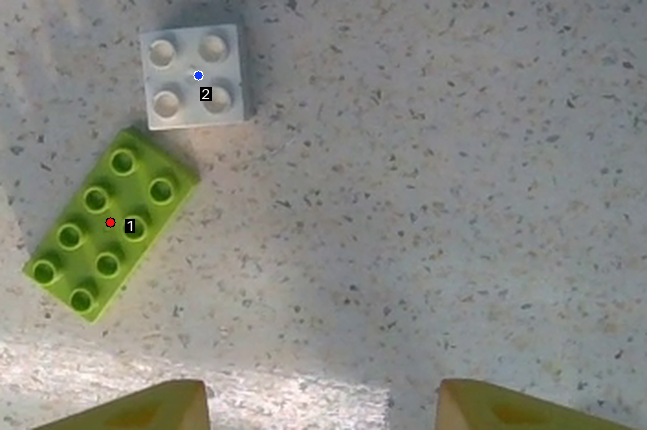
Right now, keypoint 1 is seventeen centimetres from the gripper tips.
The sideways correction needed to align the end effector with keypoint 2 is four centimetres left.
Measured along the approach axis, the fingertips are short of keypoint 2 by fifteen centimetres.
